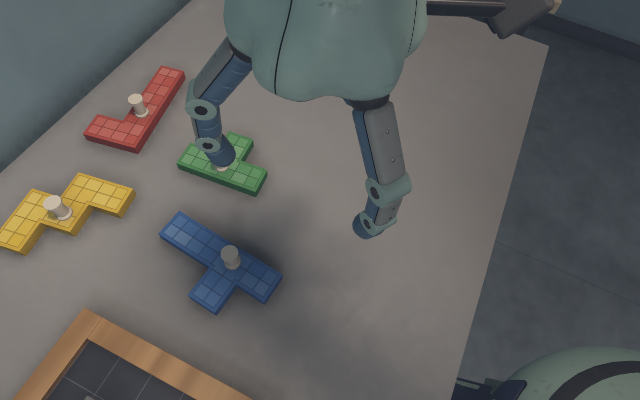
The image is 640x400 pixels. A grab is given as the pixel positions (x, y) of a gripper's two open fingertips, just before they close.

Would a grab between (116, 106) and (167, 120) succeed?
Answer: Yes

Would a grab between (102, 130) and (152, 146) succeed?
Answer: No

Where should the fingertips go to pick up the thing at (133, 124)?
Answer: [[122, 102], [165, 119]]

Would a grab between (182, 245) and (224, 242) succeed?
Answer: No

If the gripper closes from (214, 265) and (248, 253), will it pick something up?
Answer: Yes

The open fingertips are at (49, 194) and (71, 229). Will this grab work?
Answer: Yes

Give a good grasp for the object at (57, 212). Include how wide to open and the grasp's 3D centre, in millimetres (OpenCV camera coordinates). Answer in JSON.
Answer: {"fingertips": [[46, 222], [76, 199]], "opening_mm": 41, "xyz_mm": [-317, 14, 480]}

